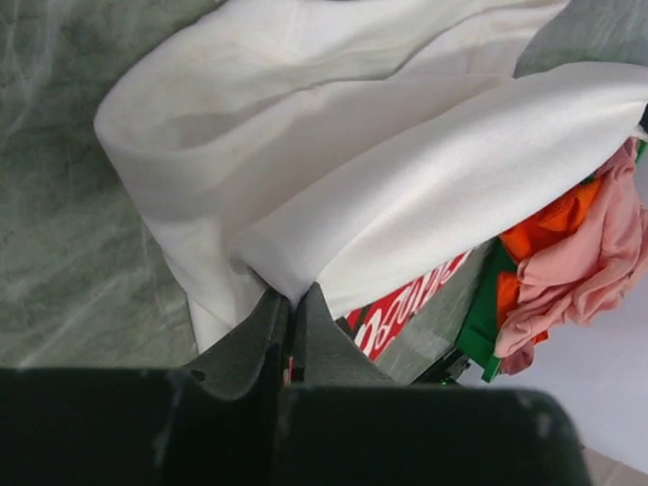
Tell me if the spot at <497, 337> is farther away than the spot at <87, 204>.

Yes

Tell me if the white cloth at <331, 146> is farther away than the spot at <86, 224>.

Yes

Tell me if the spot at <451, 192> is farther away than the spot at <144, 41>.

Yes

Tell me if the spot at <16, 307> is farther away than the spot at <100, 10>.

Yes

